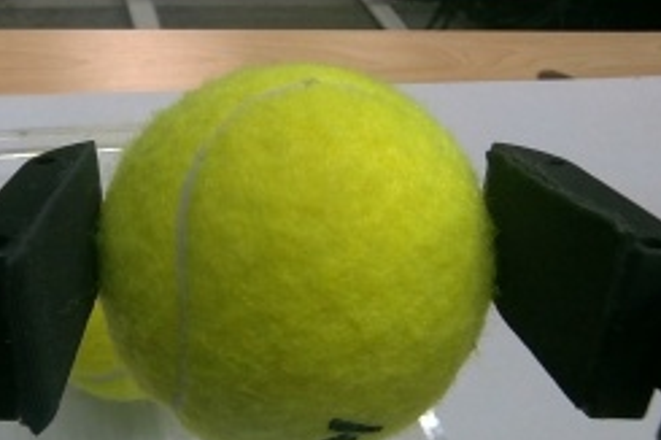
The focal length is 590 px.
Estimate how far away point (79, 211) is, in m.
0.097
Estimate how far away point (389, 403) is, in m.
0.088
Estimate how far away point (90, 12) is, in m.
1.603
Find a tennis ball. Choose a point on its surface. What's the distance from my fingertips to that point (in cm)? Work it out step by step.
Where the fingertips would meet: pixel (279, 209), depth: about 10.8 cm
Tennis ball: pixel (295, 230), depth: about 8.0 cm
Forward = object depth - fingertip depth = 8.0 - 10.8 = -2.8 cm
Right of the fingertips: about 0.1 cm
Down from the fingertips: about 0.4 cm
Straight-line distance = sqrt(forward^2 + right^2 + down^2) = sqrt((-2.8)^2 + 0.1^2 + 0.4^2) = 2.8 cm
